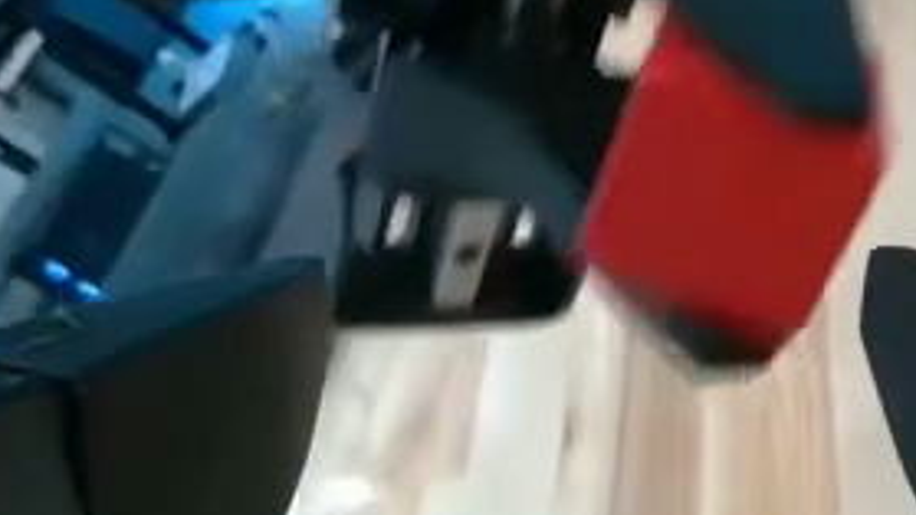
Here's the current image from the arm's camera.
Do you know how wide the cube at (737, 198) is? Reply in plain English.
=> About 31 millimetres.
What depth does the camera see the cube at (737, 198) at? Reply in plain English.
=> Approximately 132 millimetres.
